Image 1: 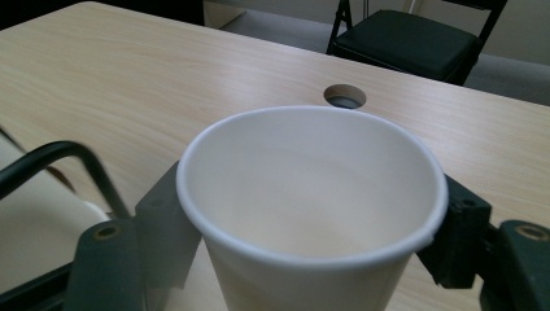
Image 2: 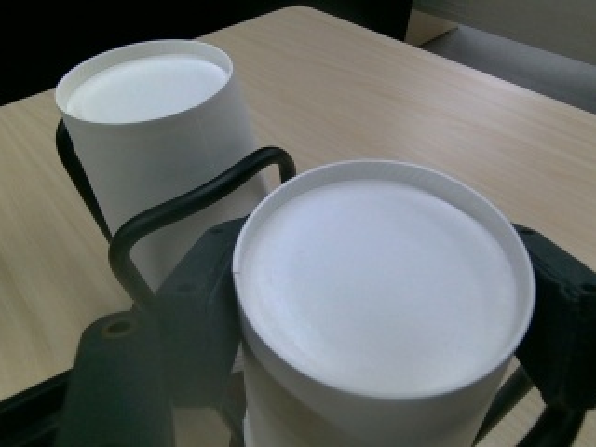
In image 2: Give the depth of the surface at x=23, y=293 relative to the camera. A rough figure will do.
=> 267 millimetres.
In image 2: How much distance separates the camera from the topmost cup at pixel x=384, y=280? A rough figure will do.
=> 77 millimetres.
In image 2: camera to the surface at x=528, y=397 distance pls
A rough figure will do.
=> 195 millimetres.
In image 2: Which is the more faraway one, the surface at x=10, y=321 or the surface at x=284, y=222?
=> The surface at x=10, y=321.
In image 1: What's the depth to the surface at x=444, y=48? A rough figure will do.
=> 884 millimetres.
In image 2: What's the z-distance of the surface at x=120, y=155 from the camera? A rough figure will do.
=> 118 millimetres.
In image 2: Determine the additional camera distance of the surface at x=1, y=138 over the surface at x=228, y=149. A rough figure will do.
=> 262 millimetres.
